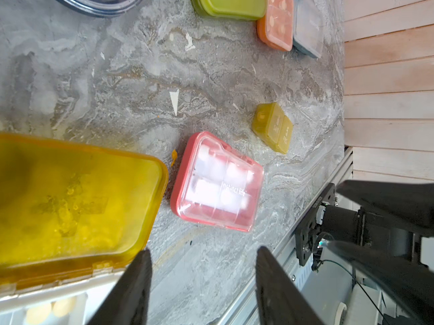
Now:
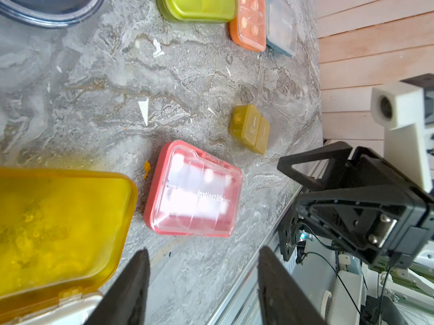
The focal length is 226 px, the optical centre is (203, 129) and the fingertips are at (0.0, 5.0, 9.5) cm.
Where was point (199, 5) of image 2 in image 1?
[231, 2]
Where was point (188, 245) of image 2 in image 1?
[208, 236]
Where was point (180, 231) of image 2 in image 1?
[203, 220]
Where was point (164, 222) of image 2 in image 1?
[189, 210]
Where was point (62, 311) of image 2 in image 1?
[95, 281]
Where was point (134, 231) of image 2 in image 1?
[160, 215]
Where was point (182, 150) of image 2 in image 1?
[208, 142]
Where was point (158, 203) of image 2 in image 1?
[184, 190]
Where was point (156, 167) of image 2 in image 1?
[183, 156]
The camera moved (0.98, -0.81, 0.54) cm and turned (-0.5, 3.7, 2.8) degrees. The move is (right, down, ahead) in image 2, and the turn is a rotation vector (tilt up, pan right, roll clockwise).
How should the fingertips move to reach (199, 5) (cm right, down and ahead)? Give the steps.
Same point in image 1: (231, 2)
Lens distortion: small
With the camera's turn undone = (231, 2) rotated by (0.5, -3.7, -2.8) degrees = (210, -1)
Parallax in x = 210 - 199 = 11 px
Pixels from centre = 210 - 203 = 7 px
Depth = (focal length · move right - pixels from centre · move ahead) / parallax = (226 · 0.98 - 7 · 0.54) / 11 = (221.48 - 3.78) / 11 = 217.7 / 11 = 19.8 cm
Right of the camera ≈ -0.3 cm
Down from the camera ≈ -10.3 cm
From the fingertips = (right, down, depth) - fingertips = (-0.3, -10.3, 19.8) - (0.0, 5.0, 9.5) = (-0.3, -15.3, 10.3) cm
Between the fingers? no
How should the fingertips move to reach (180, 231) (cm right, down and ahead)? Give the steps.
Same point in image 1: (203, 220)
Lens distortion: small
With the camera's turn undone = (203, 220) rotated by (0.5, -3.7, -2.8) degrees = (193, 218)
Parallax in x = 193 - 180 = 13 px
Pixels from centre = 193 - 203 = -10 px
Depth = (focal length · move right - pixels from centre · move ahead) / parallax = (226 · 0.98 - (-10) · 0.54) / 13 = (221.48 - (-5.4)) / 13 = 226.88 / 13 = 17.5 cm
Right of the camera ≈ -1.8 cm
Down from the camera ≈ 7.4 cm
From the fingertips = (right, down, depth) - fingertips = (-1.8, 7.4, 17.5) - (0.0, 5.0, 9.5) = (-1.8, 2.4, 8.0) cm
Between the fingers? no
